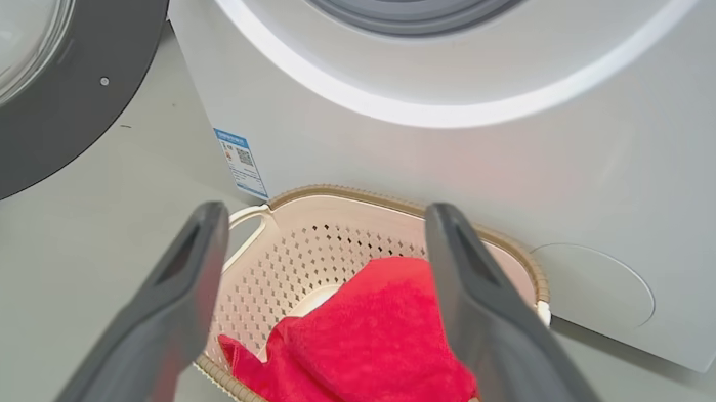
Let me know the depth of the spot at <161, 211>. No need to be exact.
794 mm
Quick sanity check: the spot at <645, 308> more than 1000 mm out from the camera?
no
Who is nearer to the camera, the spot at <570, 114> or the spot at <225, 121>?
the spot at <570, 114>
